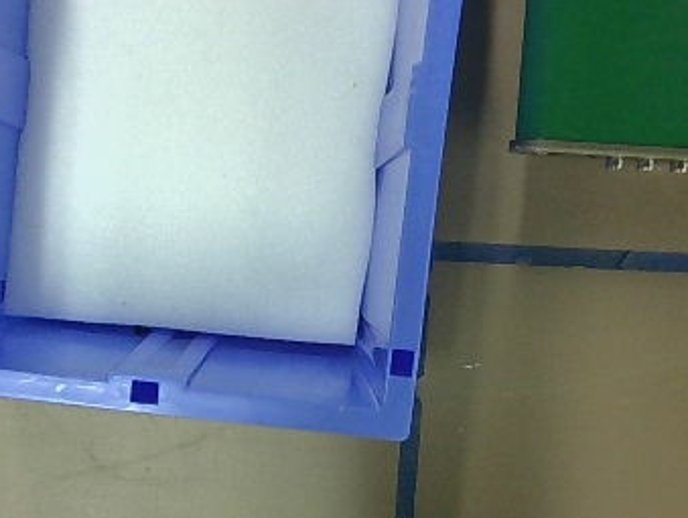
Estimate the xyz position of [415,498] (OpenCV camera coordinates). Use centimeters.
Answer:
(3.8, 12.8, 49.8)

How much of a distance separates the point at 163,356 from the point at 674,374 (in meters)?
0.27

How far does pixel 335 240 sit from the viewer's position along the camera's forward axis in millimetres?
460

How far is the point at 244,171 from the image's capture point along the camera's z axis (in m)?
0.46

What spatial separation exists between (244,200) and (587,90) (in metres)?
0.16

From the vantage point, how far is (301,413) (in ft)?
1.16

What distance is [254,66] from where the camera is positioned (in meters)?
0.45

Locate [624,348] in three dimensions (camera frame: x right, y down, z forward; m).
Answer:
(0.145, 0.047, 0.499)

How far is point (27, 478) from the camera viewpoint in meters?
0.49

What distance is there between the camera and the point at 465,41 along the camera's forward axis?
0.49 m

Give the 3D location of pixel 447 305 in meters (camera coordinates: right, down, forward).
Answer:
(0.054, 0.025, 0.494)

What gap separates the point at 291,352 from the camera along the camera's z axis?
18.30 inches

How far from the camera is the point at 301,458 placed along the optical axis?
49.4cm

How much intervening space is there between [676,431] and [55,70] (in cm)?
36.5

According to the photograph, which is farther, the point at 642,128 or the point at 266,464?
the point at 266,464

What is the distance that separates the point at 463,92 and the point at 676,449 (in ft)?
0.72

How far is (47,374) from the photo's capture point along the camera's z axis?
353 millimetres

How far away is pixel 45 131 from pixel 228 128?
0.288 ft

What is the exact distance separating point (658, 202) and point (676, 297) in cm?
5.0
